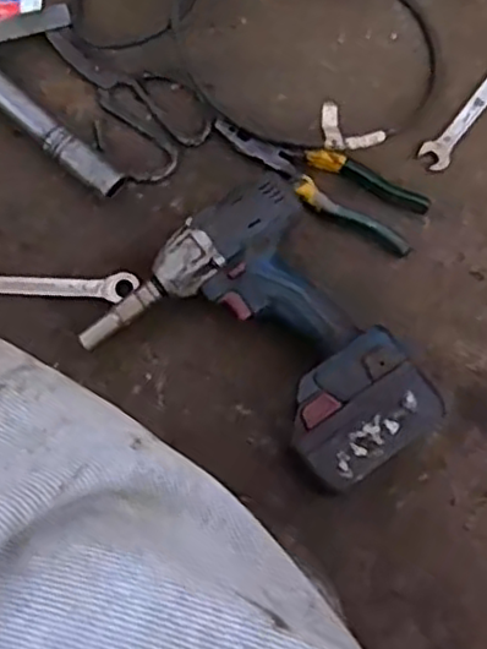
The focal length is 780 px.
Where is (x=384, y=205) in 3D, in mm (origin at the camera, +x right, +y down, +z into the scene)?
(120, -104, 667)

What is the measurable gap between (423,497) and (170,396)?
0.215 m

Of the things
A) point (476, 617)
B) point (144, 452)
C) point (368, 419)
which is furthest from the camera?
point (476, 617)

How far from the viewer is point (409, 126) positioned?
2.203 feet

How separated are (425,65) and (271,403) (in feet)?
1.061

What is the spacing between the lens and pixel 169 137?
669 millimetres

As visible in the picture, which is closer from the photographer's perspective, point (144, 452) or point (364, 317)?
point (144, 452)

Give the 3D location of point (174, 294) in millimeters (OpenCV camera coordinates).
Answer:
(-56, -25, 624)

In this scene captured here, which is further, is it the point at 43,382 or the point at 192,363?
the point at 192,363

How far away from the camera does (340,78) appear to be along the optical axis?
67.6 cm

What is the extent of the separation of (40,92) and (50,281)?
17.2 centimetres

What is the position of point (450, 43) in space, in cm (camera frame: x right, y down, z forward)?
(18.2, -24.8, 67.2)

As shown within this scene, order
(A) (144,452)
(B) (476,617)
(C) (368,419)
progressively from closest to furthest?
(A) (144,452) < (C) (368,419) < (B) (476,617)

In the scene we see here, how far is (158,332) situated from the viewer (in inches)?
25.94

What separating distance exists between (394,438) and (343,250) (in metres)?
0.164

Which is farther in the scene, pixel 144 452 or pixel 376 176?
pixel 376 176

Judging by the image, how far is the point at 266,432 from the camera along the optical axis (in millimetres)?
649

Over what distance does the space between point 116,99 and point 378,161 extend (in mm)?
238

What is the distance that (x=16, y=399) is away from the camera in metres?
0.189

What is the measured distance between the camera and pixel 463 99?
672 mm

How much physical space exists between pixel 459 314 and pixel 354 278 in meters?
0.091

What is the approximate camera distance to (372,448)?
57.2 centimetres

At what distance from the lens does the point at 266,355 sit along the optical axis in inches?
25.66
